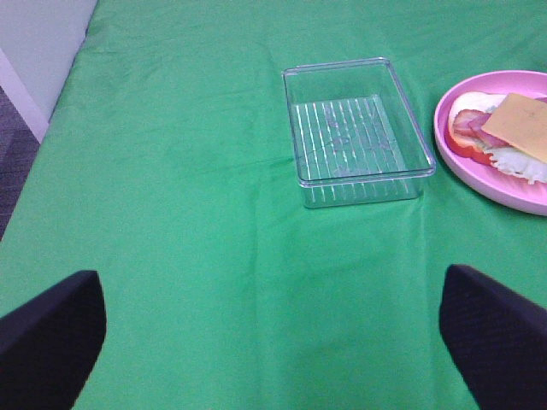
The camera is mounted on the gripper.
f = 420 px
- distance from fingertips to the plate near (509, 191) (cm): 39.2
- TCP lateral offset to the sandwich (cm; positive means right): 23.7
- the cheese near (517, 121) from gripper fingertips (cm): 42.0
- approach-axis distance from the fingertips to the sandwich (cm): 32.5
